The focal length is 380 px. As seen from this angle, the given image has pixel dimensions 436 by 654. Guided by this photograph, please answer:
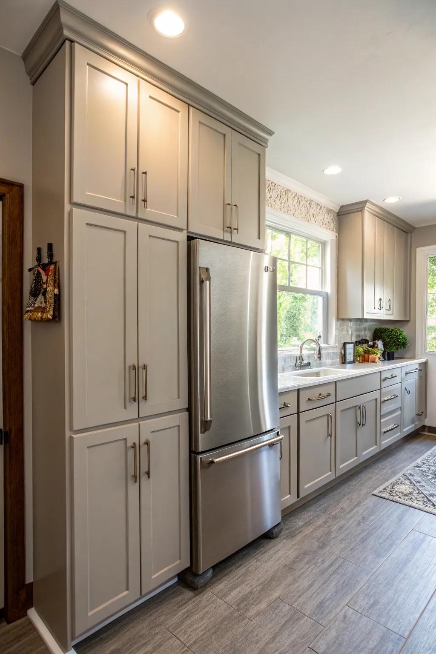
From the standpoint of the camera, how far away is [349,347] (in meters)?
4.23

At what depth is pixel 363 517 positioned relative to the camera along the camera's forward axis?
8.89 ft

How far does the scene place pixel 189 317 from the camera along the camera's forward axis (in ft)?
6.57

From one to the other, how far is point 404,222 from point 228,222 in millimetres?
3464

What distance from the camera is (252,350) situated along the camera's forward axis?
2.27m

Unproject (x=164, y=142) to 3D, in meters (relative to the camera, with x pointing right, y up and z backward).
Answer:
(-0.27, 0.91, -1.89)

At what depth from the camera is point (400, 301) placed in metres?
4.80

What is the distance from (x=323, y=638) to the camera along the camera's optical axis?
5.47ft

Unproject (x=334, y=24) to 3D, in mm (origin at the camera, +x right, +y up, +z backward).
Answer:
(505, 1314, -1663)

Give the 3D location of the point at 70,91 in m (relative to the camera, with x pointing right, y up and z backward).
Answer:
(-0.61, 0.96, -1.57)

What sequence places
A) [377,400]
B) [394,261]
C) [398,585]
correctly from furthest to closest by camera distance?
1. [394,261]
2. [377,400]
3. [398,585]

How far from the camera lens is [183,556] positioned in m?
1.97

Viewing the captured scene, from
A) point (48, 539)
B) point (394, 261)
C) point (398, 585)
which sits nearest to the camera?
point (48, 539)

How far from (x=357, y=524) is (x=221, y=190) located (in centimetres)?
237

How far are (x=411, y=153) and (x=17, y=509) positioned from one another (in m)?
3.45

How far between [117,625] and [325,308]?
10.5ft

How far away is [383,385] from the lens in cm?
384

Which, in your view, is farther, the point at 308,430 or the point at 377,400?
the point at 377,400

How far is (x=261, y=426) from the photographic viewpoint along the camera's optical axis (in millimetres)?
2314

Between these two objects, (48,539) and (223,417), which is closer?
(48,539)

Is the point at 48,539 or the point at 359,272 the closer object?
the point at 48,539

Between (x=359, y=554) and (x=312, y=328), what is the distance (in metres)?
2.11

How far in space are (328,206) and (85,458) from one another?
11.5 feet
